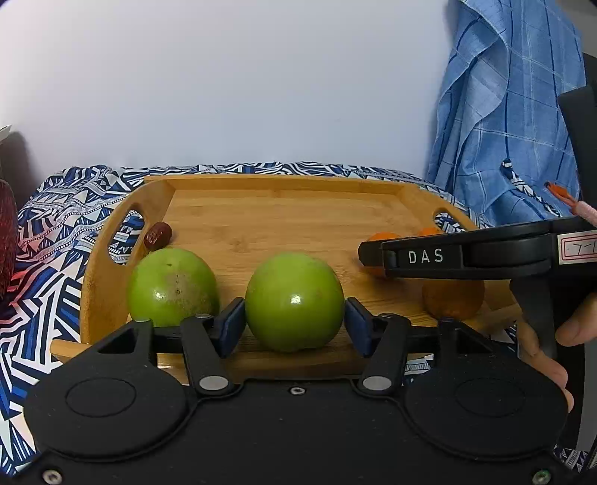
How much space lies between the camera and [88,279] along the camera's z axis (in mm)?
148

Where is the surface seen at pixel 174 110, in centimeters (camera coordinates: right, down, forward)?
(-21.9, -22.3, 42.5)

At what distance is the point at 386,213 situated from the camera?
327 mm

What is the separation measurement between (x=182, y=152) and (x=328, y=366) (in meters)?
0.465

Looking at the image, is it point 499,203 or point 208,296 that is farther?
point 499,203

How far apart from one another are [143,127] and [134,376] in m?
0.495

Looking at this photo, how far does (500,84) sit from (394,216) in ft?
1.373

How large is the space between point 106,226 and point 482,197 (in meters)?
0.639

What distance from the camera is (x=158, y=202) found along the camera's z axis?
27.4 centimetres

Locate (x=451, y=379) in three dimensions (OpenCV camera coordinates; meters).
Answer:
(0.038, 0.036, 0.055)

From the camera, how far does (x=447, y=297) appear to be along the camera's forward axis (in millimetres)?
171

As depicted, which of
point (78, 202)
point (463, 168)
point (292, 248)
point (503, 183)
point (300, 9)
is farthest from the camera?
point (463, 168)

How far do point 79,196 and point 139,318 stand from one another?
0.306 meters

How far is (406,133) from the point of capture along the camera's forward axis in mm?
575

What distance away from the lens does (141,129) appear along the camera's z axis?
0.423 meters

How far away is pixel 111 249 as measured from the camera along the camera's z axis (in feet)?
0.752

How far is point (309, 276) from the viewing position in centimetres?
12.4

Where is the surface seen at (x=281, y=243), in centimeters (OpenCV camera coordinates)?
(-1.5, 0.7, 25.2)

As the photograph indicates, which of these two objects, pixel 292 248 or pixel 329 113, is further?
pixel 329 113

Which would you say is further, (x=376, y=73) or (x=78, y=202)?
(x=376, y=73)

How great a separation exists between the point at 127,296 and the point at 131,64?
442 mm

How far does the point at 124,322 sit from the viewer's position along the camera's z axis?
0.158 metres

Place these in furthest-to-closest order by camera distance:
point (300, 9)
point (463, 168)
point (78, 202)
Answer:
point (463, 168), point (300, 9), point (78, 202)
